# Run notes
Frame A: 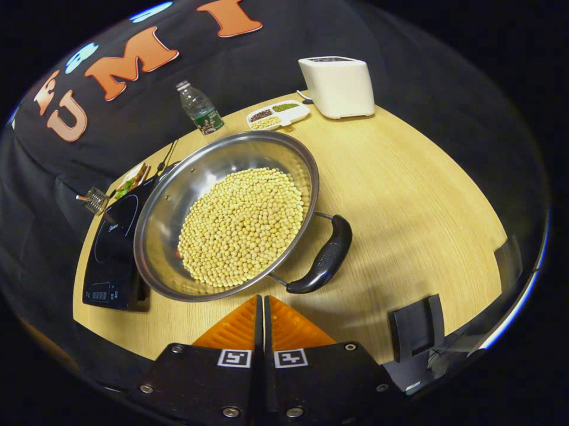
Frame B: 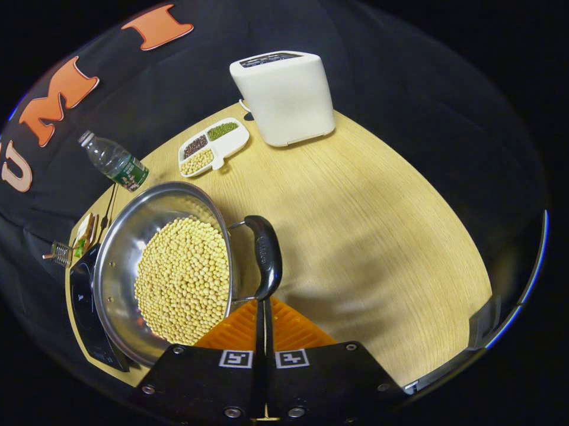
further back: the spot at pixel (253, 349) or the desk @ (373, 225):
The desk @ (373, 225)
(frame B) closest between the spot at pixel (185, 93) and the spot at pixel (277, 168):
The spot at pixel (277, 168)
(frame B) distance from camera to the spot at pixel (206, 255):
0.21 m
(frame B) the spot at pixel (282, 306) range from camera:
0.12 m
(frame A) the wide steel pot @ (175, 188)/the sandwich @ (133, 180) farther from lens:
The sandwich
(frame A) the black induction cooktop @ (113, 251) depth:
0.25 m
